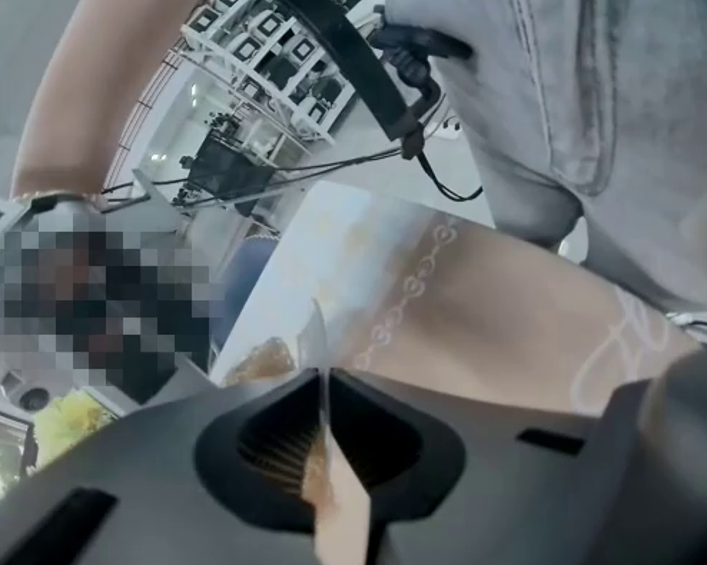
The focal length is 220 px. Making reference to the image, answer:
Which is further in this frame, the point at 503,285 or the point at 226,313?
the point at 226,313

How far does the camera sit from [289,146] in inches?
70.96

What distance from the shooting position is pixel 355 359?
0.656 ft

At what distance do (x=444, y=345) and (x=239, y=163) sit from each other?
6.829 feet

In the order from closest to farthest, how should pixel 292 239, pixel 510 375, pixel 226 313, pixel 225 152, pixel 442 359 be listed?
pixel 510 375
pixel 442 359
pixel 292 239
pixel 226 313
pixel 225 152

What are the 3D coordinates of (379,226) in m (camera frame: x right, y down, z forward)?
(0.028, -0.057, 0.219)

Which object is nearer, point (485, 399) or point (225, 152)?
point (485, 399)

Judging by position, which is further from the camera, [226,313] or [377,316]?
[226,313]

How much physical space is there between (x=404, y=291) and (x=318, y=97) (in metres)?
2.128

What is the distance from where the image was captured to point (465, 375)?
14.2 cm

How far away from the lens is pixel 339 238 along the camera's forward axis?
0.252 meters

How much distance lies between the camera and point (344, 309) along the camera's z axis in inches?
8.77

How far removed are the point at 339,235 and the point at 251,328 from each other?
8.53 inches

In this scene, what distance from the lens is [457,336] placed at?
15.3 cm

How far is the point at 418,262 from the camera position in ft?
0.608

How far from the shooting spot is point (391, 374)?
6.91 inches

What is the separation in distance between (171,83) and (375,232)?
5.001m

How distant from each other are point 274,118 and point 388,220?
7.014 feet

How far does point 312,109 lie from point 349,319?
2.071 meters

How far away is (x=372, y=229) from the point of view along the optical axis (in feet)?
0.735

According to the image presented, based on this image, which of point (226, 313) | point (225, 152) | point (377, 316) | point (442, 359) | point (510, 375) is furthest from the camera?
point (225, 152)

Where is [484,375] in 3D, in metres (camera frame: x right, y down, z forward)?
(0.089, 0.064, 0.134)

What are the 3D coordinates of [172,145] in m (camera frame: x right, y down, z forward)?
(-3.066, -2.340, 2.497)
